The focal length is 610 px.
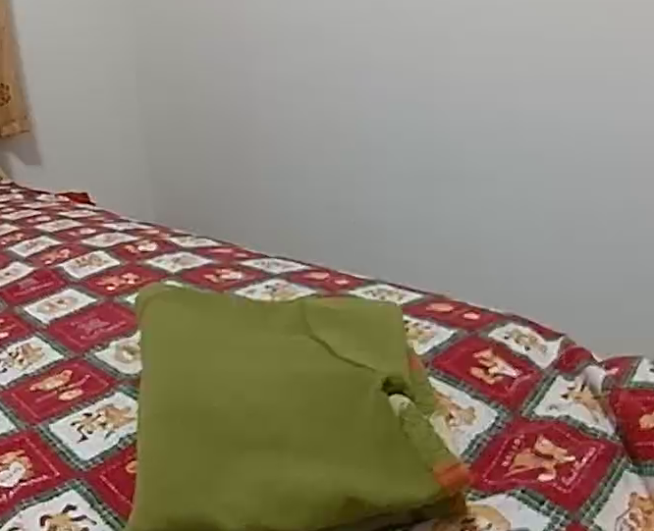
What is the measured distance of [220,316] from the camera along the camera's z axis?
405mm

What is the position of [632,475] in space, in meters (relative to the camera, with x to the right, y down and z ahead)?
(0.177, 0.108, 0.294)

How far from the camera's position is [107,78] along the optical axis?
5.698 feet

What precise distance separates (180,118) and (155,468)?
162.0cm

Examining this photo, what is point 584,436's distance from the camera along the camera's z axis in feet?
1.078

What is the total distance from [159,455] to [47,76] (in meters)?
1.643

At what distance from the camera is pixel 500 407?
37.1cm

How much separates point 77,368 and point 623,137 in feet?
3.332

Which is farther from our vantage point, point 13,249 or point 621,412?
point 13,249

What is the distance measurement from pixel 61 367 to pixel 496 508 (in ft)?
1.133

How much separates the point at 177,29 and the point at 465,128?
90.8cm

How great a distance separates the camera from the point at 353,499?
0.257m

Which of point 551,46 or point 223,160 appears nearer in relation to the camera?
point 551,46

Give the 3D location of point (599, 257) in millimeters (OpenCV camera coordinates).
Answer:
(546, -33, 1123)

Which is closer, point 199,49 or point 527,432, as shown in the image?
point 527,432

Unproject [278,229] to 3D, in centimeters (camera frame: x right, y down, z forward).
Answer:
(-13.1, -9.9, 164.4)

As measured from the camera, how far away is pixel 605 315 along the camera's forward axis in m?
1.147

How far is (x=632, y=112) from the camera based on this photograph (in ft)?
3.291

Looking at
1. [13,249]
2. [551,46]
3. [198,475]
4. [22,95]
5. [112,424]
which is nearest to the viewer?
[198,475]

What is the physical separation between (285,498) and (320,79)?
50.33 inches

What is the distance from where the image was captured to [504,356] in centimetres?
44.0

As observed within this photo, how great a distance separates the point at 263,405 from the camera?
304 millimetres

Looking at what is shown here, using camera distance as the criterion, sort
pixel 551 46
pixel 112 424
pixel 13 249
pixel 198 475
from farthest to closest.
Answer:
pixel 551 46 → pixel 13 249 → pixel 112 424 → pixel 198 475
